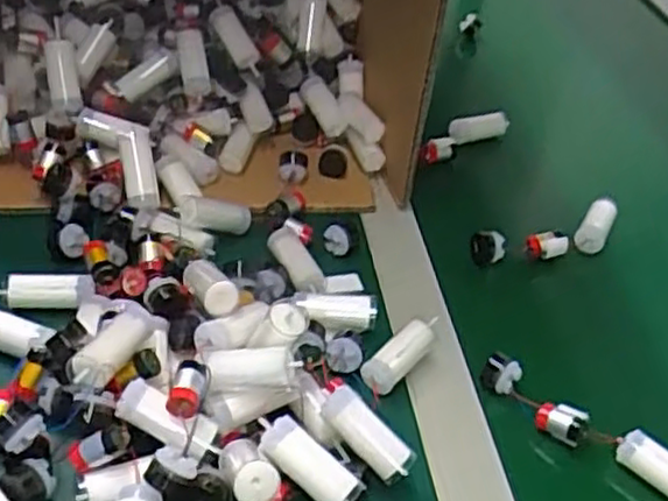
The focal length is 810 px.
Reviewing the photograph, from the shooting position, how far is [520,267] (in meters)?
0.585

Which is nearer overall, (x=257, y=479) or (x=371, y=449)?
(x=257, y=479)

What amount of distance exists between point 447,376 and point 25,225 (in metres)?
0.297

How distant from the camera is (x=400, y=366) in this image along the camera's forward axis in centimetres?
46.6

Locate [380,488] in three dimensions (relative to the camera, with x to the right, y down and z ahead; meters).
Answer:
(0.023, 0.120, 0.409)

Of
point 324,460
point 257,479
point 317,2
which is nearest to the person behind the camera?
point 257,479

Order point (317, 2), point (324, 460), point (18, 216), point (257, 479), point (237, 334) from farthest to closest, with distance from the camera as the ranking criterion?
1. point (317, 2)
2. point (18, 216)
3. point (237, 334)
4. point (324, 460)
5. point (257, 479)

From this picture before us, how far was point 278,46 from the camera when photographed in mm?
642

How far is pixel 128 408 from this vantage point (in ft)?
1.276

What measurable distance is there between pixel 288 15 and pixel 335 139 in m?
0.110

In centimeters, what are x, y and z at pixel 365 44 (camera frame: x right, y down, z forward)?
(2.6, -16.8, 66.2)

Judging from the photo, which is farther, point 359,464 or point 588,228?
point 588,228

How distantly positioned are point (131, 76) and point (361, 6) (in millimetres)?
194

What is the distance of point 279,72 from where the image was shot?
2.112 feet

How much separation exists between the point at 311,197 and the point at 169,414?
251 mm

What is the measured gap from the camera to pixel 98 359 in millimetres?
381

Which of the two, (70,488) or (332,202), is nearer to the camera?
(70,488)

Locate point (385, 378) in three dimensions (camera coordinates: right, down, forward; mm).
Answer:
(29, 73, 462)

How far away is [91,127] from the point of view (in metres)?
0.557

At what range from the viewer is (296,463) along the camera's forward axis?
0.382 m

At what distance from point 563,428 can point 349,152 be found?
0.892 ft

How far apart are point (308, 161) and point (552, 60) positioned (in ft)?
4.234

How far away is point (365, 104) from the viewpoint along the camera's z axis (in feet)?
2.161
